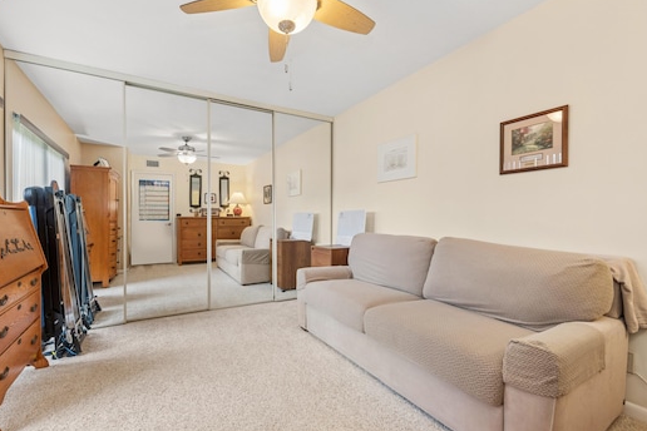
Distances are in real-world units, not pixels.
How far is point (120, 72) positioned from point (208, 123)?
0.92 metres

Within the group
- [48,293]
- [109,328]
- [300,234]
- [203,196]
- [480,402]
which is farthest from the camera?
[300,234]

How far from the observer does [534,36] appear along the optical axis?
7.04 feet

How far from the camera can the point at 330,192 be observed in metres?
4.12

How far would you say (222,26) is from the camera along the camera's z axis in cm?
211

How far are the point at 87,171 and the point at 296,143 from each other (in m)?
2.99

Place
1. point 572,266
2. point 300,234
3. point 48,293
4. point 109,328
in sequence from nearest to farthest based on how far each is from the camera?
point 572,266, point 48,293, point 109,328, point 300,234

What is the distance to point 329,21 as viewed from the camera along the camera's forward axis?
1.80 metres

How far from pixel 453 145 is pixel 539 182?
0.72 meters

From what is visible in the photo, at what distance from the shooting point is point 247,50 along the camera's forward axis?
95.4 inches

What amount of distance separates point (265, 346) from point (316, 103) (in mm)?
2794

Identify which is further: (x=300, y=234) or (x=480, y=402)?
(x=300, y=234)

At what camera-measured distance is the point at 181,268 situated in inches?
161

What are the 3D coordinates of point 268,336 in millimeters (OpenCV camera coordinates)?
(-507, 1090, 2566)

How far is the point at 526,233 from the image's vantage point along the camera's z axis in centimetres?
219

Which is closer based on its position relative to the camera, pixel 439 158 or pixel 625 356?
pixel 625 356

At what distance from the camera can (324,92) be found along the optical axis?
130 inches

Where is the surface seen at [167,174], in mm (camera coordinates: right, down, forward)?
(-2047, -525, 3619)

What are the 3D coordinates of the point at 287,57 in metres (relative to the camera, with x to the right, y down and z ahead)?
(-0.33, -1.37, 2.54)

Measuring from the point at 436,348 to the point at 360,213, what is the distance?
7.14 ft

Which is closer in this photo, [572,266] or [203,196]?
[572,266]

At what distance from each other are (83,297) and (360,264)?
2.63 metres

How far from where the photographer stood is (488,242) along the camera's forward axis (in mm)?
2264
